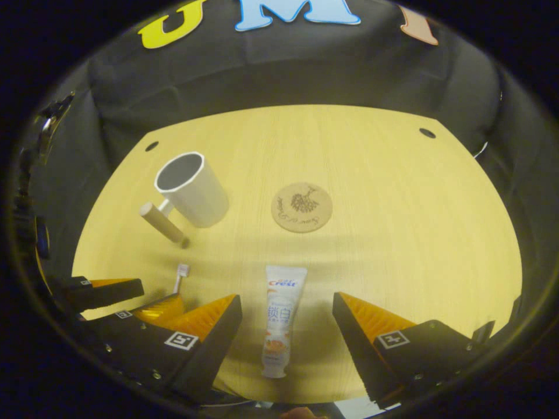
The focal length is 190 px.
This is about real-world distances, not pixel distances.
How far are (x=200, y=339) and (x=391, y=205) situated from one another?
0.314 m

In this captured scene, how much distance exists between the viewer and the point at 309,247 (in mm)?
247

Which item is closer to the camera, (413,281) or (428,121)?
(413,281)

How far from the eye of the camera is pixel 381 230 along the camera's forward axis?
247 millimetres

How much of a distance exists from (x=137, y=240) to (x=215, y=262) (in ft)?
0.620

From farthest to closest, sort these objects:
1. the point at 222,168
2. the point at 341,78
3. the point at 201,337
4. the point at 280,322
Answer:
1. the point at 341,78
2. the point at 222,168
3. the point at 280,322
4. the point at 201,337

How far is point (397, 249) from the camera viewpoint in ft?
0.737

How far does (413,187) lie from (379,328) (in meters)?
0.313

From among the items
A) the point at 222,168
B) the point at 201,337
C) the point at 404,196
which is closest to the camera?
the point at 201,337

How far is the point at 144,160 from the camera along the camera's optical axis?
43.8 cm

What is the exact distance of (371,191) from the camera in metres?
0.292

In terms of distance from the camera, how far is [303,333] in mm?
178

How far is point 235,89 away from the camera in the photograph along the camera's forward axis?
50.3 cm

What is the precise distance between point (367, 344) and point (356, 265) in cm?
16.6

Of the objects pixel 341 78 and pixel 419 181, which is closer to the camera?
pixel 419 181

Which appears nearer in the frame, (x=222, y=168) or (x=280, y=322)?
(x=280, y=322)

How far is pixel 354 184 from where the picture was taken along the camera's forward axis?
305 millimetres

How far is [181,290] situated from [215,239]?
105mm

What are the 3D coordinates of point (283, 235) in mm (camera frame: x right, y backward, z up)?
(6, -262, -41)

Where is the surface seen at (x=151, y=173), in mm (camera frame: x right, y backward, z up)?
(-328, -392, 106)

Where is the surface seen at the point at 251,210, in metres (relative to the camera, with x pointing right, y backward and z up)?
(-0.044, -0.294, -0.002)

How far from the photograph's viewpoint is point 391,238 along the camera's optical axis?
9.32 inches

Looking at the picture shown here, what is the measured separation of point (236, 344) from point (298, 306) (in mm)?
102
